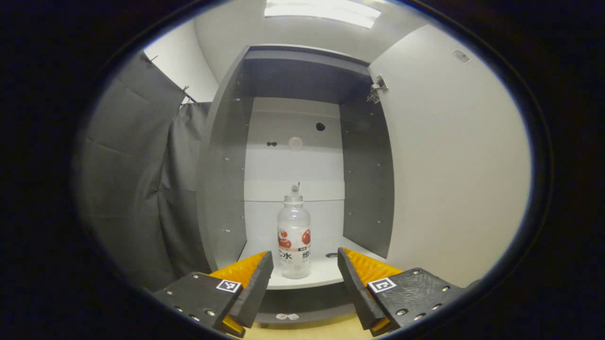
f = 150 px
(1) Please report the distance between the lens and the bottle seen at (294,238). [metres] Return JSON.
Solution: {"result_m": 0.234}
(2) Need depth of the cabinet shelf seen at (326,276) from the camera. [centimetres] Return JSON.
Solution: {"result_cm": 24.0}
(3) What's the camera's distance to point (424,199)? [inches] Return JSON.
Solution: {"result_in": 7.7}
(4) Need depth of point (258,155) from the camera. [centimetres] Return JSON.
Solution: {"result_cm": 48.8}
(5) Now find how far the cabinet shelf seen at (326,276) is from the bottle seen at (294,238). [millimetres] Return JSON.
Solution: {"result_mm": 135}
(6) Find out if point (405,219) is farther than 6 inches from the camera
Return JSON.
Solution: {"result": true}
